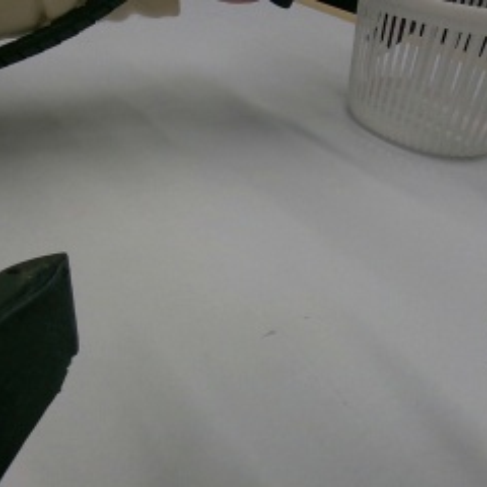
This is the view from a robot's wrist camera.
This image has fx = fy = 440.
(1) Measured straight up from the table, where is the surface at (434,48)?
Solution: 7.1 centimetres.
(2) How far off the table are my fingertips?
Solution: 7.6 centimetres.
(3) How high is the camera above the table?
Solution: 15.5 centimetres.
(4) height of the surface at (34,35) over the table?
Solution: 6.9 centimetres.
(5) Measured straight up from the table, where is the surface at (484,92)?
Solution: 4.9 centimetres.
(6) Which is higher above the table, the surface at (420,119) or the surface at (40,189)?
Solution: The surface at (420,119).
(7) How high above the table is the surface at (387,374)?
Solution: 0.0 centimetres.
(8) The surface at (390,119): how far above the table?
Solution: 1.8 centimetres.
